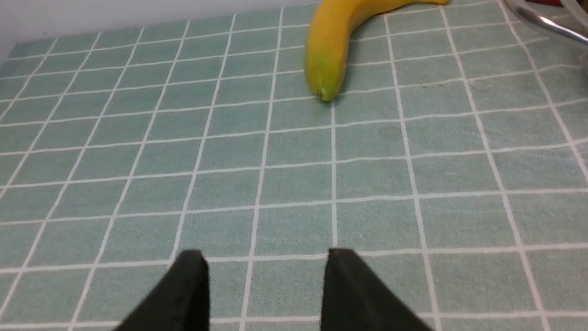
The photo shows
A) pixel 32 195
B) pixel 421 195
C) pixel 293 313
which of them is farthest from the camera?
pixel 32 195

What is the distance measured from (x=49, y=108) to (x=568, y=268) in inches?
15.74

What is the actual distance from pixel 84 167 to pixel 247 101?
132mm

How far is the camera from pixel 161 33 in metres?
0.55

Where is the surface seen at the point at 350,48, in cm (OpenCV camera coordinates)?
(4.7, -9.8, 47.9)

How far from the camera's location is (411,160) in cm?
36.7

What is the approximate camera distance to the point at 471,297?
289mm

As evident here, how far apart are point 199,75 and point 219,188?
14.7cm

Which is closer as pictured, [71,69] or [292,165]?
[292,165]

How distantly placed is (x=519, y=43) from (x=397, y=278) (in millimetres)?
242

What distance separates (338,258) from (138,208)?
0.909 ft

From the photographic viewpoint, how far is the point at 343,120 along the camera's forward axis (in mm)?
408

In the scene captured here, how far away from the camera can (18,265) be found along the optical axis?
0.34 m

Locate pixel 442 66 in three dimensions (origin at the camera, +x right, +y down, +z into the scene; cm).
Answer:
(11.2, -7.5, 44.0)

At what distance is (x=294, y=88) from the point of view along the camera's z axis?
1.463ft

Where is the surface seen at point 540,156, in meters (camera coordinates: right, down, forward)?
(0.147, -0.006, 0.356)

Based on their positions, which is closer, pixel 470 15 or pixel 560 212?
pixel 560 212

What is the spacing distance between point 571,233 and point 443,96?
0.14m

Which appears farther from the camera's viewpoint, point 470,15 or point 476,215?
point 470,15

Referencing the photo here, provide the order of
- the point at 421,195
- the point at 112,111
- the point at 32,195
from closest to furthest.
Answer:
the point at 421,195 < the point at 32,195 < the point at 112,111

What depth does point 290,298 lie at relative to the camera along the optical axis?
0.30m

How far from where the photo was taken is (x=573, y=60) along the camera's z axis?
1.387 feet

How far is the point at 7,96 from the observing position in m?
0.50
